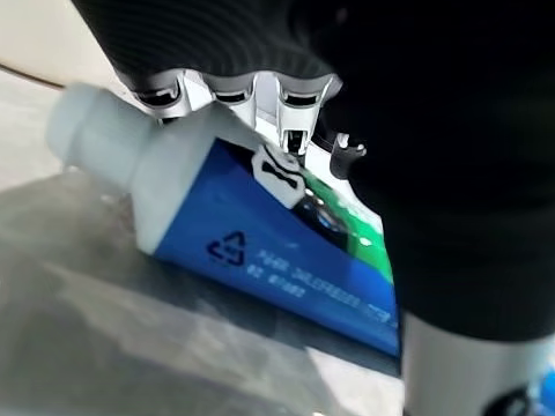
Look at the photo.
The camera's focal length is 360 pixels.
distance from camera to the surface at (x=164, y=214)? Around 13.5 centimetres.
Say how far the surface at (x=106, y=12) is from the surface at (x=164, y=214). Around 7.2 centimetres.
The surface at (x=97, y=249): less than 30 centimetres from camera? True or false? true
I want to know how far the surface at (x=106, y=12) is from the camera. About 7.8 centimetres.
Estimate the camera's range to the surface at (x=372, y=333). It's roughly 15.3 centimetres from the lens.
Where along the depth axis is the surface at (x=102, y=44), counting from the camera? Maybe 9.3 centimetres.
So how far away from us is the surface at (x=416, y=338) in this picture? Close to 7.3 centimetres.
